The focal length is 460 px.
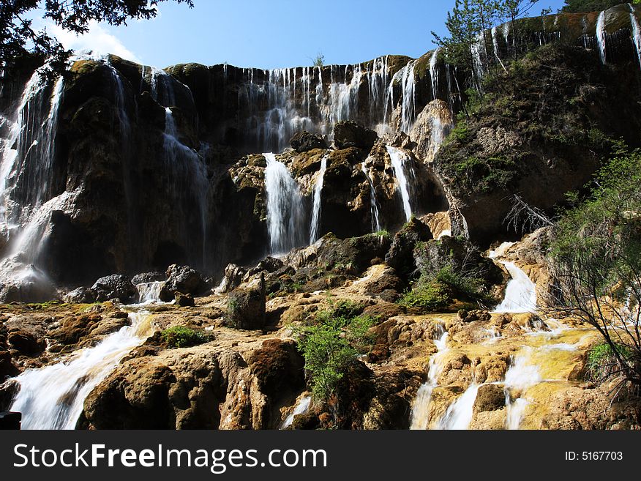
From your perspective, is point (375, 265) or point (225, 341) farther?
point (375, 265)

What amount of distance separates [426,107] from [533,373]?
78.6 ft

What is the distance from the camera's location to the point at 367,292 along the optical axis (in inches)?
594

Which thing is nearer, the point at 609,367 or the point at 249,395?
the point at 609,367

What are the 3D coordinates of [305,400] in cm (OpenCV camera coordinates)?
(-28, 294, 843)

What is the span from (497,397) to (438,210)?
18.2 m

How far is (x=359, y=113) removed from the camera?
3354 centimetres

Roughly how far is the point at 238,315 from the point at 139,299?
8446 millimetres

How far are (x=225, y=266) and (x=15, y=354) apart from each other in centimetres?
1489

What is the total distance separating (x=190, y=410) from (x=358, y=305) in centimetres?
610

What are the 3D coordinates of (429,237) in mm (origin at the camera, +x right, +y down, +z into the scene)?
(4300, -115, 18101)

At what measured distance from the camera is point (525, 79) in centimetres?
2189

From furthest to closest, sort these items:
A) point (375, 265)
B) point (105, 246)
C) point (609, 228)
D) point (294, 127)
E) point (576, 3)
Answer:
point (576, 3) > point (294, 127) > point (105, 246) > point (375, 265) > point (609, 228)

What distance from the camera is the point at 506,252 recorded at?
17.7 m

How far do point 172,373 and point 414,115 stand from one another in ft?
81.8

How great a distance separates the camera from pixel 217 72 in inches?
1404

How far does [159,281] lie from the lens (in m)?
21.2

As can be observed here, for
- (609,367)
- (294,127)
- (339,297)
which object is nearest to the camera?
(609,367)

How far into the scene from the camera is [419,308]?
13.1m

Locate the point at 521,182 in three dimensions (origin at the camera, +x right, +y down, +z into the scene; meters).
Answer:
(8.23, -2.37, 18.87)

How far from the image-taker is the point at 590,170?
62.3ft

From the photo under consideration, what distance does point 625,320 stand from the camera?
9988mm

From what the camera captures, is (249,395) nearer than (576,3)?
Yes
